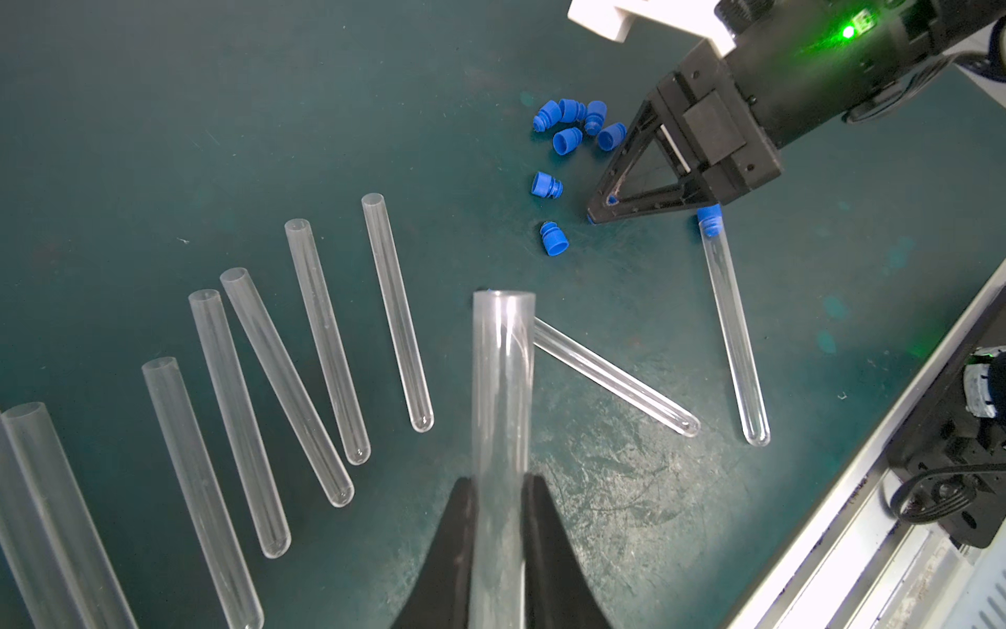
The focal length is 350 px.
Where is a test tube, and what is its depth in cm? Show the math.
Pixel: (375, 213)
Opposite edges: (371, 193), (425, 431)
Size in pixels = sqrt((425 - 371)^2 + (431 - 193)^2) = 244 px
Physical size ≈ 15.5 cm
Depth = focal length * physical size / size in pixels = 350 * 15.5 / 244 = 22.2 cm
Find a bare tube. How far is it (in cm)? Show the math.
Pixel: (270, 350)
Opposite edges: (230, 269), (346, 503)
Size in pixels = sqrt((346 - 230)^2 + (503 - 269)^2) = 261 px
Physical size ≈ 15.4 cm
Depth = focal length * physical size / size in pixels = 350 * 15.4 / 261 = 20.7 cm
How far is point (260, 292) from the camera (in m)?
0.223
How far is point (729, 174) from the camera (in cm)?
17.0
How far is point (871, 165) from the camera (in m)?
0.303
